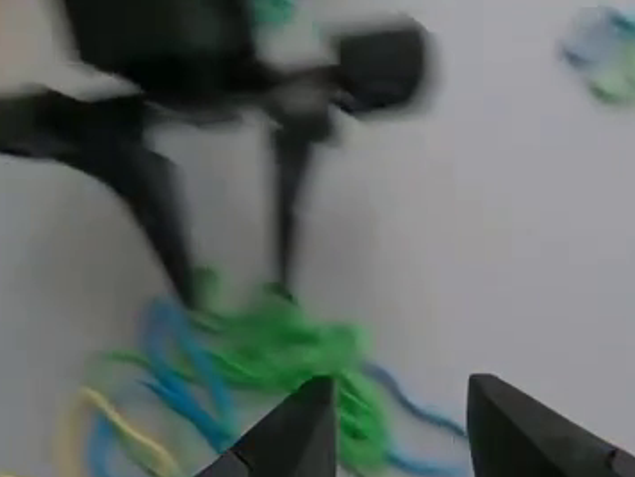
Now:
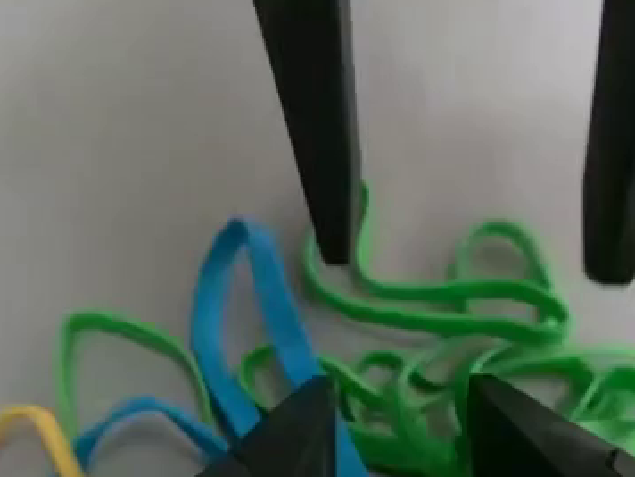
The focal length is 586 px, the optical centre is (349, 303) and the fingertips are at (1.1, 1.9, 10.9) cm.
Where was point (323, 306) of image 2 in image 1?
[201, 331]
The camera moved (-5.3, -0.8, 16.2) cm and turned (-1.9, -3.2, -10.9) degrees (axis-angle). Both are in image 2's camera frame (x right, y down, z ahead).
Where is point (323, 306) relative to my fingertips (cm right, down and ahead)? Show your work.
Match in image 1: (201, 331)
Lens distortion: small
Corrected for the turn = (201, 331) rotated by (1.9, 3.2, 10.9) degrees = (234, 286)
Parallax in x = 234 - 323 = -89 px
Pixels from centre = 234 - 349 = -115 px
Depth = (focal length * move right - pixels from centre * move ahead) / parallax = (586 * (-5.3) - (-115) * 16.2) / (-89) = (-3105.8 - (-1863)) / (-89) = -1242.8 / (-89) = 14.0 cm
Right of the camera = (x - centre x) * depth / focal length = (323 - 349) * 14.0 / 586 = -0.6 cm
Down from the camera = (y - centre y) * depth / focal length = (306 - 303) * 14.0 / 586 = 0.1 cm
From the fingertips = (right, down, depth) - fingertips = (-0.6, 0.1, 14.0) - (1.1, 1.9, 10.9) = (-1.7, -1.8, 3.1) cm
Between the fingers? no
